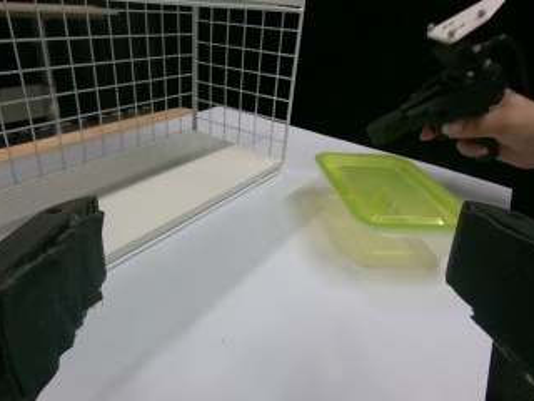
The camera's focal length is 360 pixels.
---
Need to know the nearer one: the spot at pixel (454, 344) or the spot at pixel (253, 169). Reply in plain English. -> Comparing the spot at pixel (454, 344) with the spot at pixel (253, 169), the nearer to the camera is the spot at pixel (454, 344).
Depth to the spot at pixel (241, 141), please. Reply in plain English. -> Along the camera's viewing axis, the spot at pixel (241, 141) is 56.1 cm out.
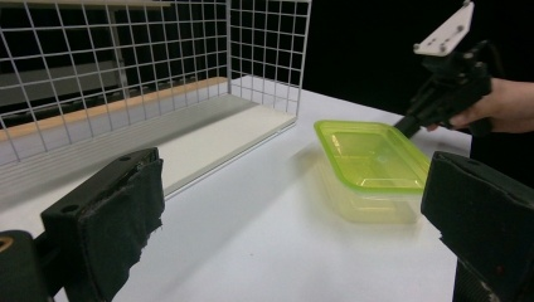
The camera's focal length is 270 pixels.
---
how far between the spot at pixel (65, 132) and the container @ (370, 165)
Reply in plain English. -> As the crow flies, the spot at pixel (65, 132) to the container @ (370, 165) is 41.1 cm.
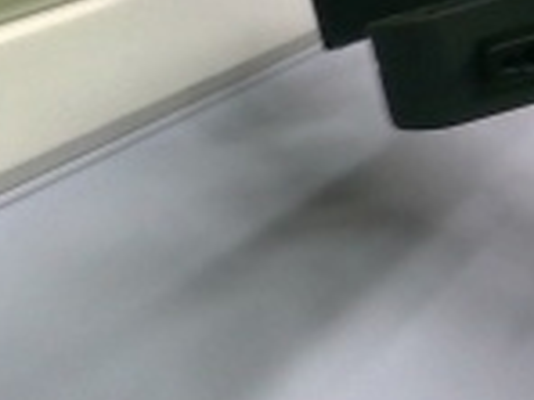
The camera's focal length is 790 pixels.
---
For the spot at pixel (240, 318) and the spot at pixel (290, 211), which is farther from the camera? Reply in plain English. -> Given the spot at pixel (240, 318) and the spot at pixel (290, 211), the farther one from the lens is the spot at pixel (290, 211).
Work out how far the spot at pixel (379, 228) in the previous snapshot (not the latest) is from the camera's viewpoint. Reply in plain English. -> The z-distance from the camera to the spot at pixel (379, 228) in the previous snapshot (not the latest) is 26.7 cm.
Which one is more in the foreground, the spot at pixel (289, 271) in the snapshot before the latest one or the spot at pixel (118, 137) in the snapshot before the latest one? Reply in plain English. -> Of the spot at pixel (289, 271) in the snapshot before the latest one and the spot at pixel (118, 137) in the snapshot before the latest one, the one in front from the camera's view is the spot at pixel (289, 271) in the snapshot before the latest one.
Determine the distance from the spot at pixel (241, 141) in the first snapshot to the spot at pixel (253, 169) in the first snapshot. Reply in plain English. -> The distance from the spot at pixel (241, 141) in the first snapshot to the spot at pixel (253, 169) in the first snapshot is 13.8 cm.
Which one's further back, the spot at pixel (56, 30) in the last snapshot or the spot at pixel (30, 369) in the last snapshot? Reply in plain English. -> Between the spot at pixel (56, 30) in the last snapshot and the spot at pixel (30, 369) in the last snapshot, the one lying at greater depth is the spot at pixel (56, 30) in the last snapshot.
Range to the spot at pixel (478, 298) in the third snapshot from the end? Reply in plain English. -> Seen from the camera, the spot at pixel (478, 298) in the third snapshot from the end lies at a depth of 8.5 cm.
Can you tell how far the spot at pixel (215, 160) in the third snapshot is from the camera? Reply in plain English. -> The image puts the spot at pixel (215, 160) in the third snapshot at a depth of 26.8 cm.
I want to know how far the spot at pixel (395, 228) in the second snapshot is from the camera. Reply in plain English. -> Along the camera's viewing axis, the spot at pixel (395, 228) in the second snapshot is 26.8 cm out.
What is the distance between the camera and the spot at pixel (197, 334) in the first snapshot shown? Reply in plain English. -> From the lens, the spot at pixel (197, 334) in the first snapshot shown is about 23.4 cm away.
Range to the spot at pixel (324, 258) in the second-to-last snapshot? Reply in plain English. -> In camera coordinates, the spot at pixel (324, 258) in the second-to-last snapshot has a depth of 23.1 cm.
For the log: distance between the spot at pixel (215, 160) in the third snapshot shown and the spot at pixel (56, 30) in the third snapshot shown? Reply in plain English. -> Measured in 3D, the distance from the spot at pixel (215, 160) in the third snapshot shown to the spot at pixel (56, 30) in the third snapshot shown is 7.2 cm.
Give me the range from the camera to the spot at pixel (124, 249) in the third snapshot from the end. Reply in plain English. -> The camera is separated from the spot at pixel (124, 249) in the third snapshot from the end by 28.4 cm.
